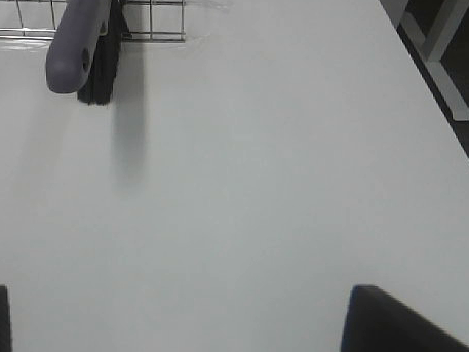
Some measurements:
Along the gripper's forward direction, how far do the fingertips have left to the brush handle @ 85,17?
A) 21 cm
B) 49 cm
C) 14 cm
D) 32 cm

D

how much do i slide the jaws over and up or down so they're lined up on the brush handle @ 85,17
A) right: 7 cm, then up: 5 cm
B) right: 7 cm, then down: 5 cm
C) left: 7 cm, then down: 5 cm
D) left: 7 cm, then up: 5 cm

D

